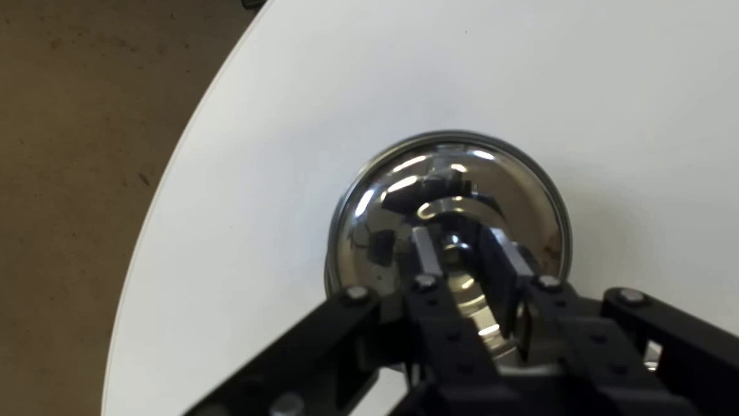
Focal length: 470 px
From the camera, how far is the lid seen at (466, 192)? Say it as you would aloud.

Seven inches.

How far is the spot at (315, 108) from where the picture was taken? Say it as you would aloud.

Nine inches.

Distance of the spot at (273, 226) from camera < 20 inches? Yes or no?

Yes.

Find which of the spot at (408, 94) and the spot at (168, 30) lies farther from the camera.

The spot at (168, 30).

